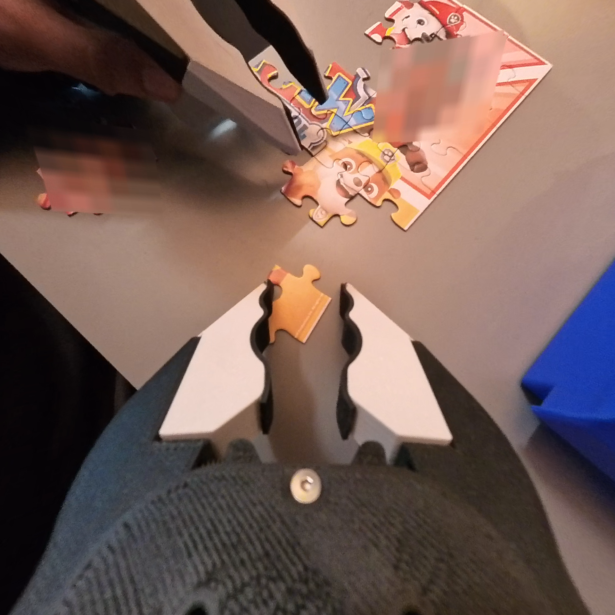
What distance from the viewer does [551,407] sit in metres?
0.116

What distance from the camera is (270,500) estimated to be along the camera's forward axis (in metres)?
0.048

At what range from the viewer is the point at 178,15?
100mm

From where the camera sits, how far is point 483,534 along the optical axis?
0.044m

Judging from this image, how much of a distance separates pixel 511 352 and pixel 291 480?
159mm

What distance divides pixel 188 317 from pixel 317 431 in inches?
3.94

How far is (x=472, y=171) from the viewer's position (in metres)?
0.170

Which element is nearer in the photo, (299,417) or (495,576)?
(495,576)

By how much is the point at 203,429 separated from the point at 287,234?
0.126 meters

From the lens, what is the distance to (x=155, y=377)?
0.078 metres

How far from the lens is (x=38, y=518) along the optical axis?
16.1cm

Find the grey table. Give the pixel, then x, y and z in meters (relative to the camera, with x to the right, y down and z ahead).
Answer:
[432,282], at (0.077, -0.015, 0.158)

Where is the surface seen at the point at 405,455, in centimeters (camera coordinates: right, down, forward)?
(2.4, 3.5, 6.2)

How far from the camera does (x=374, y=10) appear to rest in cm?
19.0

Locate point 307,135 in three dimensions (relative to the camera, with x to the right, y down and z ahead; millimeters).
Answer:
(0, -116, 173)

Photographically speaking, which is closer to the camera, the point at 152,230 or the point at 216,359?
the point at 216,359

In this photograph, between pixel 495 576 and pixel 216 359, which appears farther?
pixel 216 359

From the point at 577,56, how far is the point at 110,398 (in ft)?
1.362
